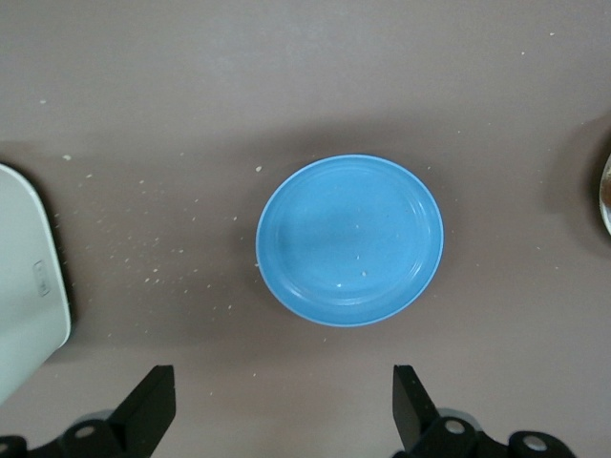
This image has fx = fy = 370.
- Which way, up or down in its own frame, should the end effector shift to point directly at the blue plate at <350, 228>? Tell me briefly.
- Move the gripper up.
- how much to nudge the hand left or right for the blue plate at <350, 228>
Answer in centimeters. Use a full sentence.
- The TCP must translate sideways to align with the blue plate at <350, 228>, by 5.6 centimeters to the right.
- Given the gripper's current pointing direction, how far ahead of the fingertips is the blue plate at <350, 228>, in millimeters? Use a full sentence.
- The forward offset of the blue plate at <350, 228> from the gripper's fingertips along the approach axis is 247 millimeters.
